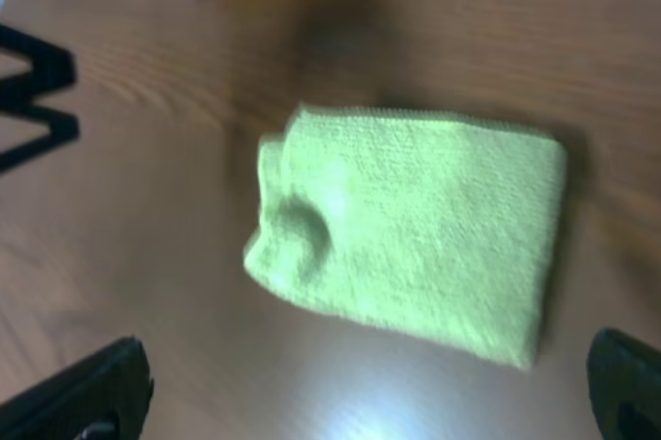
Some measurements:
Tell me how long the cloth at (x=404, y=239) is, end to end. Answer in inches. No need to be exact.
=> About 6 inches.
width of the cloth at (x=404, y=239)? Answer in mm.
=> About 107 millimetres.
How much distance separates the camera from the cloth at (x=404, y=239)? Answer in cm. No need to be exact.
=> About 22 centimetres.
